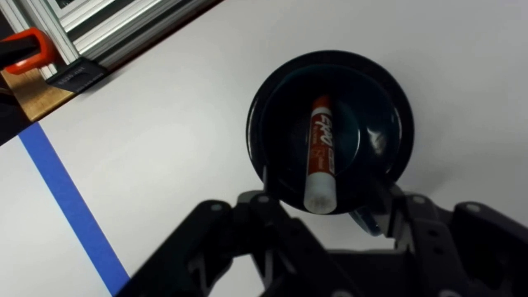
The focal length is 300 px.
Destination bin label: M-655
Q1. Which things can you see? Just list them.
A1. Mug, marker, blue tape, metal rails, orange-and-black clamp, gripper fingers

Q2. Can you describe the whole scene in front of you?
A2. I'm looking down at a white surface where a dark mug holds an Expo marker, with my black gripper fingers along the bottom edge. A strip of blue tape runs across the left side. In the top left corner there are metal rails and something orange and black.

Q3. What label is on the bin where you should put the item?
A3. The destination bin is labeled M-655.

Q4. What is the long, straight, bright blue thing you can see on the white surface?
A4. A strip of tape

